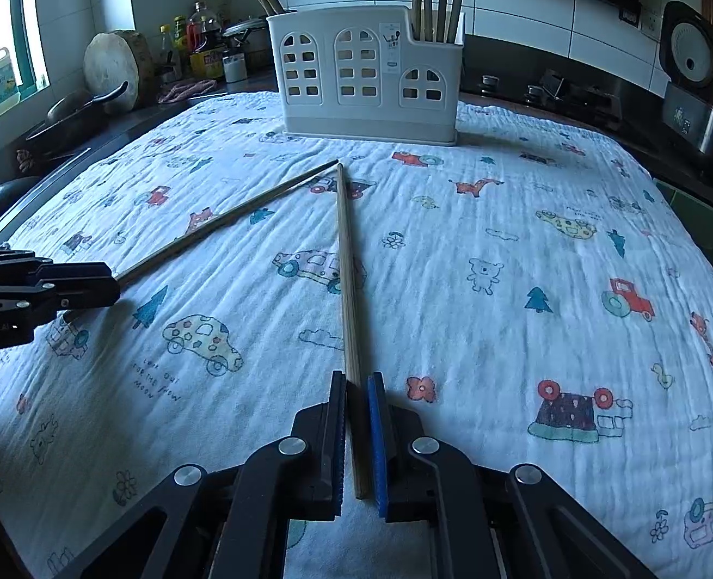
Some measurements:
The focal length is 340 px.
What's the depth to the surface at (288,98)? About 316 mm
Work out how far the surface at (567,263) is from the camera's viewpoint. About 180 mm
Which one is more in the foreground, the surface at (560,121) or the surface at (454,203)? The surface at (454,203)
Is it the surface at (348,60) or the surface at (110,90) that's farther from the camera? The surface at (110,90)
What's the camera depth reading for the surface at (227,216)? About 219 mm
Let me check the distance from the surface at (110,90) to the surface at (567,263). About 1188 mm
